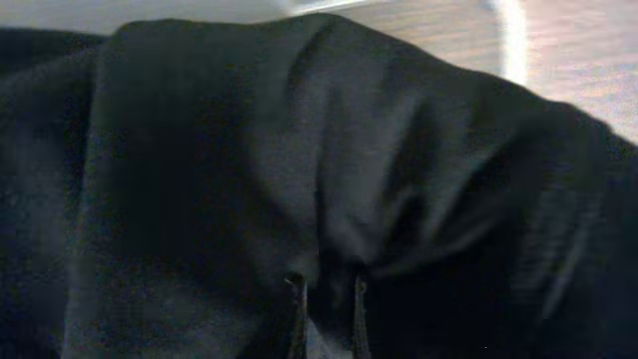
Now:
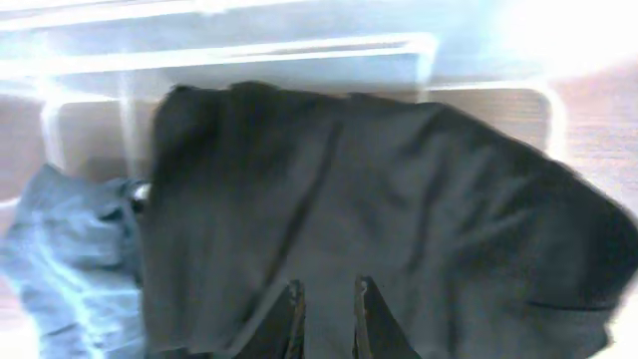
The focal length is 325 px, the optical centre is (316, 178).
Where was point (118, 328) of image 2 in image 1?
out of view
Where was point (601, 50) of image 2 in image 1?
out of view
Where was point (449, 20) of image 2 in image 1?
out of view
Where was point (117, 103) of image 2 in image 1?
out of view
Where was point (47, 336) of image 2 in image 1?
out of view
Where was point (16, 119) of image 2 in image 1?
out of view
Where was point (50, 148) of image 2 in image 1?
out of view
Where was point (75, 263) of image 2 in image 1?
out of view
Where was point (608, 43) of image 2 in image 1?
out of view
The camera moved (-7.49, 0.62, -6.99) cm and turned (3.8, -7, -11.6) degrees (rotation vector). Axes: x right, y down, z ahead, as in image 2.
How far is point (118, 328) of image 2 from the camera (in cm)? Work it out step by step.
In image 1: out of view, so can't triangulate
Depth by eye ≈ 19.3 cm
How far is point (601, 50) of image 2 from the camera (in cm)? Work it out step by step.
In image 1: out of view, so can't triangulate
Depth by eye ≈ 17.5 cm
